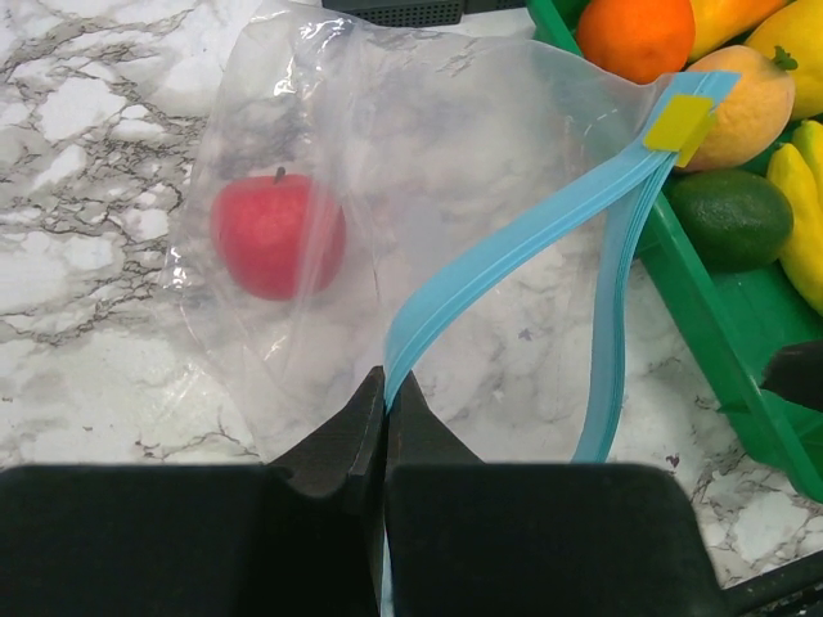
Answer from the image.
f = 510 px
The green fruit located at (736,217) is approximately 65 mm in width.
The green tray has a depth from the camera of 366 mm.
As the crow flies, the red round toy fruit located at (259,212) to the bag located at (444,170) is 143 mm.
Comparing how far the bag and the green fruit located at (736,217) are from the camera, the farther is the bag.
